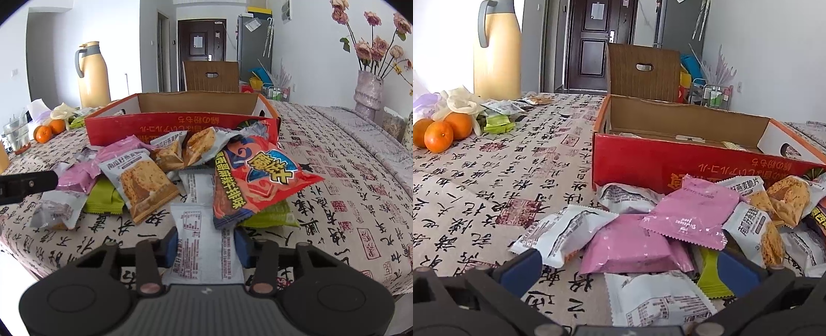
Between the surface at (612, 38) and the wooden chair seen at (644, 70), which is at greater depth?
the surface at (612, 38)

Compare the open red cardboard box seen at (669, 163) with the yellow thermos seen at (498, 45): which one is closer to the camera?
the open red cardboard box

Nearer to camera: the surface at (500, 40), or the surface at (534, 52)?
the surface at (500, 40)

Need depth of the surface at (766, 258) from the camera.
18.9 cm

